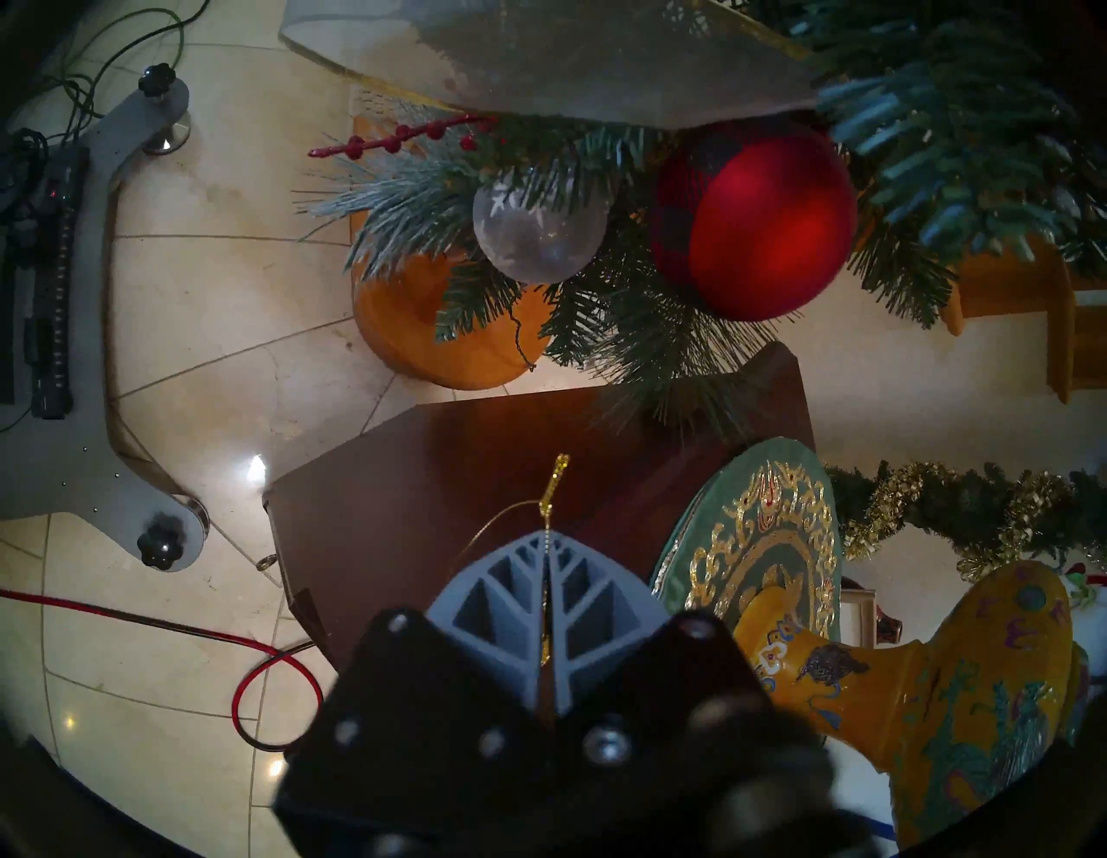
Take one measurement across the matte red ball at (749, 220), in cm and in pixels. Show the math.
Physical size: about 7.6 cm
Endpoints: (648, 232), (857, 209)
Apparent size = sqrt((857 - 648)^2 + (232 - 209)^2) = 210 px
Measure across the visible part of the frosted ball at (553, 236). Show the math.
Physical size: about 7.4 cm
Endpoints: (474, 232), (602, 239)
Apparent size = sqrt((602 - 474)^2 + (239 - 232)^2) = 128 px
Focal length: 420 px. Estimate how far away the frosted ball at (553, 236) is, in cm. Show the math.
Depth = focal length * physical size / apparent size = 420 * 7.4 / 128 = 24.3 cm
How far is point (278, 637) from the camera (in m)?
0.658
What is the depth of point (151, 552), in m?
0.445
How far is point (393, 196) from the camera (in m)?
0.257
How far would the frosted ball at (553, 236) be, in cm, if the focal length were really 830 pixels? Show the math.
Depth = focal length * physical size / apparent size = 830 * 7.4 / 128 = 48.0 cm
